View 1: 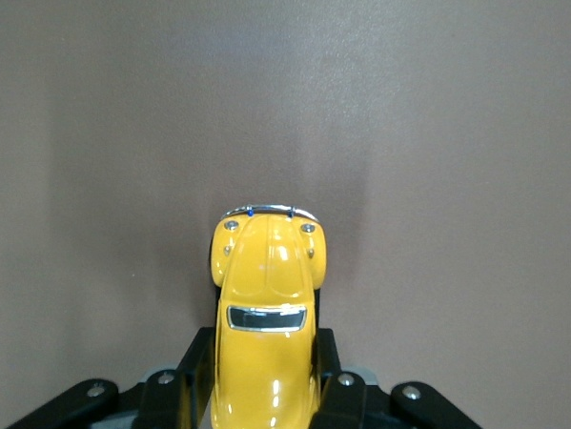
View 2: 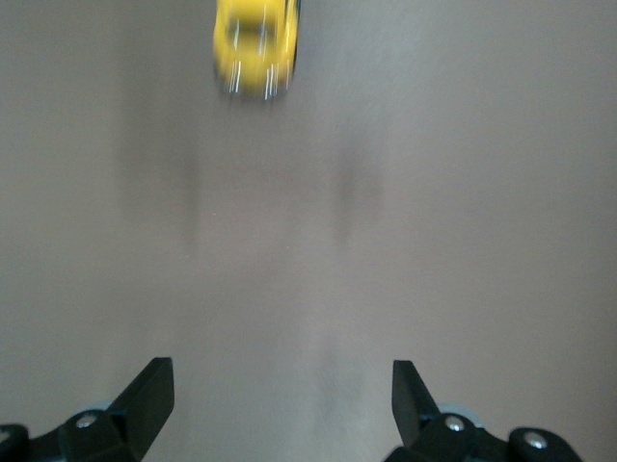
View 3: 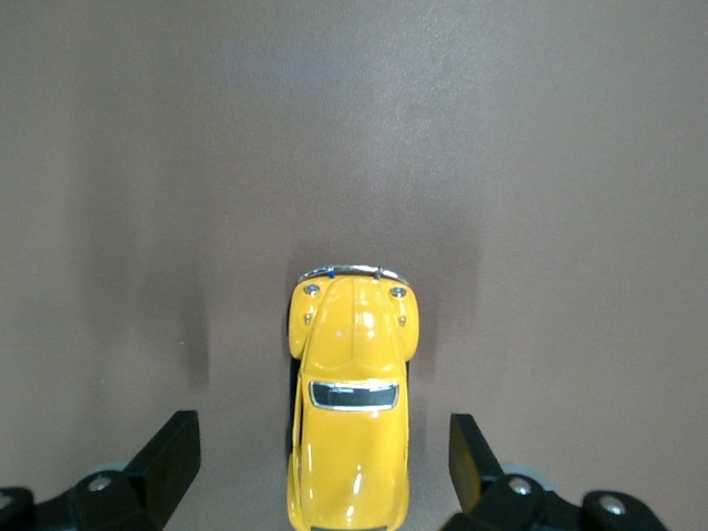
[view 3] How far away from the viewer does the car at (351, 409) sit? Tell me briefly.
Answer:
Looks like 5.4 inches.
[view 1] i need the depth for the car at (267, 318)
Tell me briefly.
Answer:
Looks like 5.3 inches.
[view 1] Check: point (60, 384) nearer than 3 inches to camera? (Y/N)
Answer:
N.
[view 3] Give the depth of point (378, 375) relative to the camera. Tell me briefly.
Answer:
Point (378, 375) sits about 5.4 inches away.
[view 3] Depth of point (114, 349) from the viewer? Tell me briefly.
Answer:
I'd say 6.3 inches.
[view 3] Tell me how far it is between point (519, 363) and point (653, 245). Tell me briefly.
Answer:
2.9 inches or so.
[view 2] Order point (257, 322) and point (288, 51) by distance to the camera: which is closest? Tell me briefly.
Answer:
That's point (288, 51).
